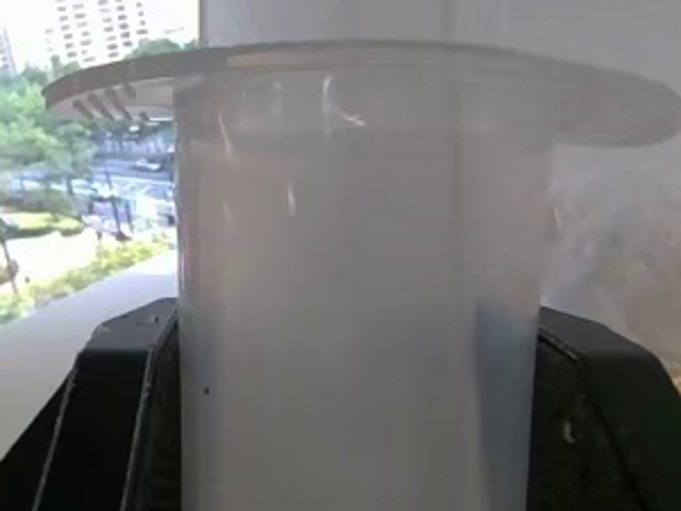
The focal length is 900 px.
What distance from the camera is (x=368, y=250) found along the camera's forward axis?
7.9cm

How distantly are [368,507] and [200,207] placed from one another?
0.031 meters

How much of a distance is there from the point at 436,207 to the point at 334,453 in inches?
0.92

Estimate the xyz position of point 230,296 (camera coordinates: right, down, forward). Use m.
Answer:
(-0.010, 0.004, 0.081)

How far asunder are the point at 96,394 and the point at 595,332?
0.045 metres

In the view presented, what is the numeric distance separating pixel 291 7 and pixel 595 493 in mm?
50

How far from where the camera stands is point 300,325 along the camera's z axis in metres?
0.080

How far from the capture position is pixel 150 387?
7.5 centimetres

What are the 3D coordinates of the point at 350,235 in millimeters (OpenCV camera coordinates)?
(1, -2, 79)

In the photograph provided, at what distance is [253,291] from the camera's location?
0.080 metres

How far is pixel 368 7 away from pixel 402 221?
0.021m

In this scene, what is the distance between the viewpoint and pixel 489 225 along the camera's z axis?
80mm

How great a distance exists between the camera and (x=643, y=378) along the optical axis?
76 mm

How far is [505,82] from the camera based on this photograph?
7.9 centimetres

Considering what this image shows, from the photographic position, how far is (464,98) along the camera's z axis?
0.255ft

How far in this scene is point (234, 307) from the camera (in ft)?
0.267

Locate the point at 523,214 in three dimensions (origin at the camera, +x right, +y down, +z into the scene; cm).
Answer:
(1.6, -0.4, 8.3)
